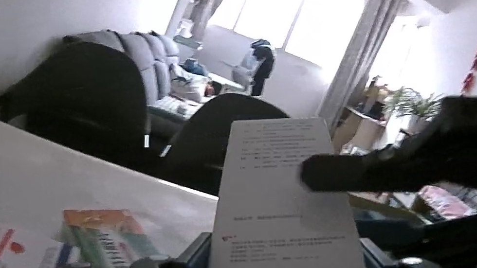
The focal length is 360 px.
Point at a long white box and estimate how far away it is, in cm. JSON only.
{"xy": [284, 218], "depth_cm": 14.6}
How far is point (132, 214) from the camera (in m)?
0.377
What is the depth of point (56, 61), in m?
0.933
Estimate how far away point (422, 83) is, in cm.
395.6
